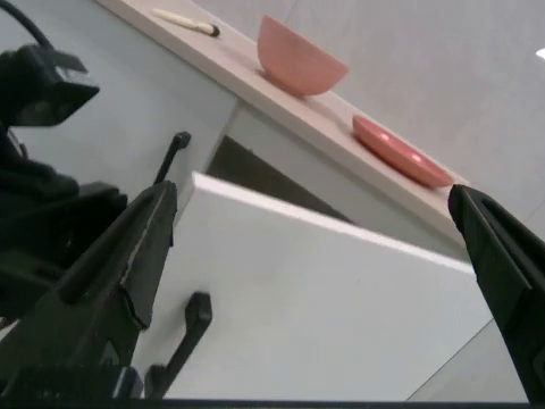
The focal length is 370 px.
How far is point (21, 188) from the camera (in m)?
0.20
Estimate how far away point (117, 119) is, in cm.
48.5
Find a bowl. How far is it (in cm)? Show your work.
Location: (301, 57)
Edges: (257, 40), (331, 88)
Size in pixels = sqrt((331 - 257)^2 + (88 - 40)^2) = 88 px
Actual size ≈ 12.5 cm
Depth = focal length * actual size / size in pixels = 370 * 12.5 / 88 = 52.6 cm
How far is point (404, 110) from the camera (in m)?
0.94
